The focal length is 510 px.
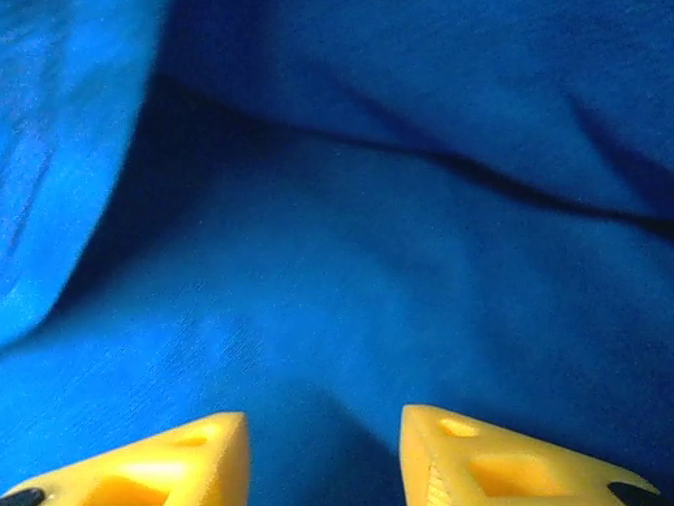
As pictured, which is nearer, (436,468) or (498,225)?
(436,468)

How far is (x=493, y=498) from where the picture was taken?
0.206 feet

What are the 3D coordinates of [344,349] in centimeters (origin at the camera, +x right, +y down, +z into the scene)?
(0.2, 2.4, 12.8)

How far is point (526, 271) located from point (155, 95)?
125 millimetres

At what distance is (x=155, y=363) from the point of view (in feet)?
0.411

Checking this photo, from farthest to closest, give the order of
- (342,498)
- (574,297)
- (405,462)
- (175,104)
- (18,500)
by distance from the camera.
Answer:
(175,104), (574,297), (342,498), (405,462), (18,500)

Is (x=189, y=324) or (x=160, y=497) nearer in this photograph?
(x=160, y=497)

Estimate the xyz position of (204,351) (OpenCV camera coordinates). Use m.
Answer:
(-0.033, 0.025, 0.127)

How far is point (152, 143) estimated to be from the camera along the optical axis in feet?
0.504

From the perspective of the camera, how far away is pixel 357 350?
128mm

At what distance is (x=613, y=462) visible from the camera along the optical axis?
0.118 metres

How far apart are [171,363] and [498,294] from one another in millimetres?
86

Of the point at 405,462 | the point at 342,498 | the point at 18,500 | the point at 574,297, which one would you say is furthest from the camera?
the point at 574,297

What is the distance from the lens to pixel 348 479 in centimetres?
11.5

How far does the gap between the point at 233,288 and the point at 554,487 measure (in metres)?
0.090

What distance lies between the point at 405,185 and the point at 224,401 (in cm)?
7.7

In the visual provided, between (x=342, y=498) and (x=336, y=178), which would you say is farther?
(x=336, y=178)

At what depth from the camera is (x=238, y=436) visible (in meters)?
0.085

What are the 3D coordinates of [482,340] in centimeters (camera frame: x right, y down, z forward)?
(3.6, 2.2, 13.0)

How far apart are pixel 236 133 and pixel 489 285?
87 millimetres

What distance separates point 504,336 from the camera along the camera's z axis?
0.130m

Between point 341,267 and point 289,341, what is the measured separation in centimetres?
2.4

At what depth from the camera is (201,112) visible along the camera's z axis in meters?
0.159
